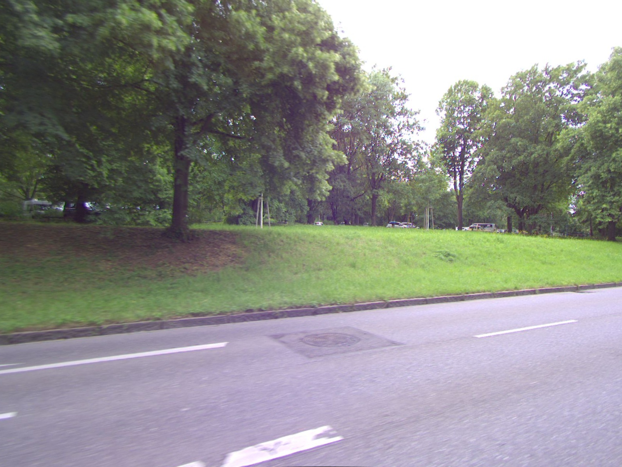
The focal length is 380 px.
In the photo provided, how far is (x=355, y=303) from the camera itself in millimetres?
8922

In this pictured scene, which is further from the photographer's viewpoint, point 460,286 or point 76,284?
point 460,286

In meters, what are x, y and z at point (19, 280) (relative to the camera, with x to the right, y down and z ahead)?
(-6.79, 1.06, 9.23)

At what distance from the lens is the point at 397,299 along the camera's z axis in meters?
9.51

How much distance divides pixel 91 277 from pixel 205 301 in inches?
158

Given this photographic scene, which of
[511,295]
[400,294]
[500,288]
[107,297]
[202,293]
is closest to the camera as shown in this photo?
[107,297]

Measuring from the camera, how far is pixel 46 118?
856cm

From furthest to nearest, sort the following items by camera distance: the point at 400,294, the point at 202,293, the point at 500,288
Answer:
the point at 500,288
the point at 400,294
the point at 202,293

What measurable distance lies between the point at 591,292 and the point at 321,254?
338 inches

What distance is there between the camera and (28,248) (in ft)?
35.2

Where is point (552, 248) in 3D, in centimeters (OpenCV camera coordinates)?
(1319, 79, 2034)

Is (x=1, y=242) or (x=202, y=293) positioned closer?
(x=202, y=293)

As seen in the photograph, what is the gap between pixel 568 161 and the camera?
33609mm

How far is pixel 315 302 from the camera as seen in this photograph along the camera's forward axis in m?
8.49

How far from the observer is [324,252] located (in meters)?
14.0

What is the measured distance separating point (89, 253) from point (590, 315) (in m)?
12.4

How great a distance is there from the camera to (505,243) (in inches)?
764

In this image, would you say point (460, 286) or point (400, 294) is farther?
point (460, 286)

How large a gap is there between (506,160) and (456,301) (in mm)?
34031

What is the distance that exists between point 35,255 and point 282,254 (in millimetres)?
6836

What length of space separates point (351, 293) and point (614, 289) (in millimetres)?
9211

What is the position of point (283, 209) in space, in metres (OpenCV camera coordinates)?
(-2.32, -1.93, 32.64)

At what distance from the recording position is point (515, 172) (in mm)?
48821
